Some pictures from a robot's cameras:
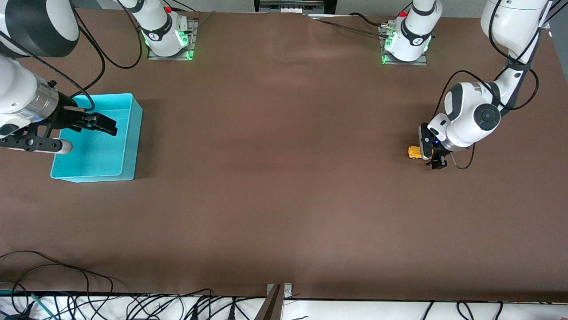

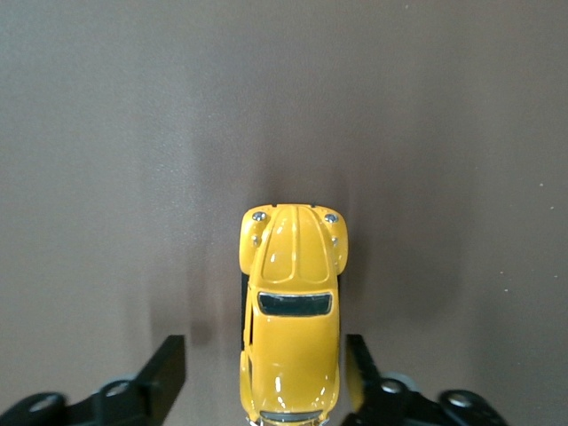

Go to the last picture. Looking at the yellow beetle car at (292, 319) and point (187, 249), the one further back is point (187, 249).
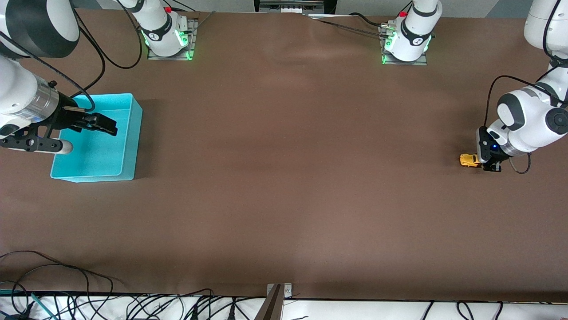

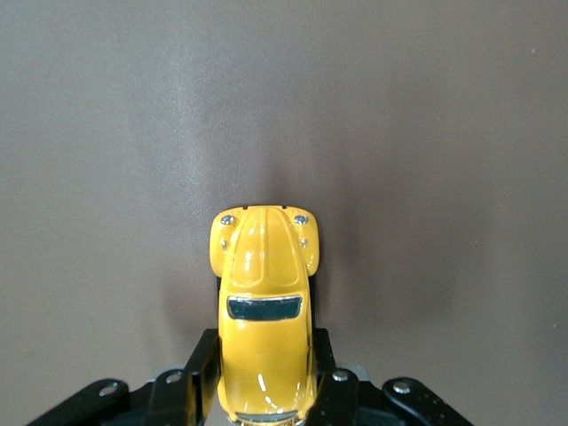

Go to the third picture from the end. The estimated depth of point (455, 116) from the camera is one hundred sixty-three millimetres.
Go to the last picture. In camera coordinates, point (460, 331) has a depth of one hundred seventy-two millimetres.
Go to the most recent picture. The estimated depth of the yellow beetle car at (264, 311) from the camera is one hundred thirty-three millimetres.
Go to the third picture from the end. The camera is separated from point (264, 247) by one hundred forty-three millimetres.
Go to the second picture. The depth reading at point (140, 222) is one hundred sixty millimetres.
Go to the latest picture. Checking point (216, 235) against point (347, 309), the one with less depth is point (216, 235).
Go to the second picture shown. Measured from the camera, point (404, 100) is one hundred sixty-one millimetres away.
